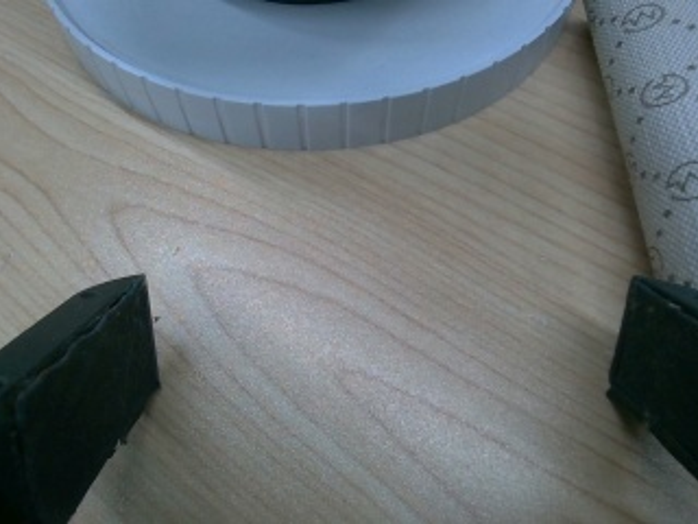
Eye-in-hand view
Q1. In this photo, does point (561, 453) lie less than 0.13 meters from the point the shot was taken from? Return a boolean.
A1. true

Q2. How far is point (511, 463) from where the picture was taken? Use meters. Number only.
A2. 0.088

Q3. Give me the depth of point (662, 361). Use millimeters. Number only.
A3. 74

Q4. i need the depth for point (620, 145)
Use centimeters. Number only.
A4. 12.4

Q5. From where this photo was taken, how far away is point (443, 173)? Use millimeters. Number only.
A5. 118

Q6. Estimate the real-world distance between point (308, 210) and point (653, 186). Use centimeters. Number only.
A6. 7.4

